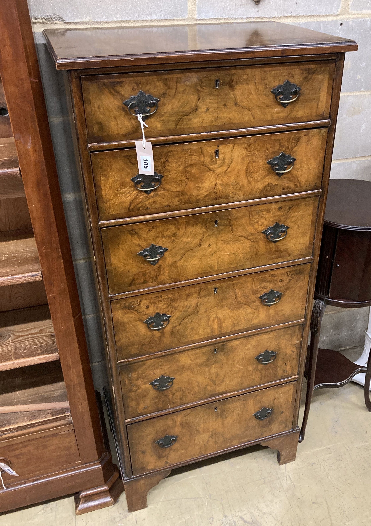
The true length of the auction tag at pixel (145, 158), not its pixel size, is 7.0 cm.
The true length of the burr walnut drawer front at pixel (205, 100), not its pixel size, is 49.0 cm.
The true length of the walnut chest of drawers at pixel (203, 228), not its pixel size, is 95.8 cm.
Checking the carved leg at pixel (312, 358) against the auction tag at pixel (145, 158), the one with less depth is the auction tag.
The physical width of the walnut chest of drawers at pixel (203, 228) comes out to 50.4 cm.
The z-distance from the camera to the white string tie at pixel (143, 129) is 130.4 cm.
